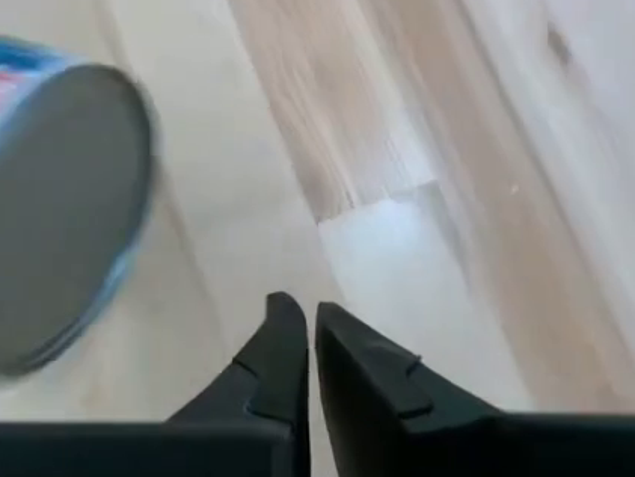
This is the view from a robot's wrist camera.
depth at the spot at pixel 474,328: 6 in
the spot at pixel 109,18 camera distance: 7 in
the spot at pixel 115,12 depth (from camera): 7 in
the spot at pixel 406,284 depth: 6 in
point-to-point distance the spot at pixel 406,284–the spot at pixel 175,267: 3 in
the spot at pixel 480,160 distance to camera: 7 in
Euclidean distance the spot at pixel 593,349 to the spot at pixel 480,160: 3 in
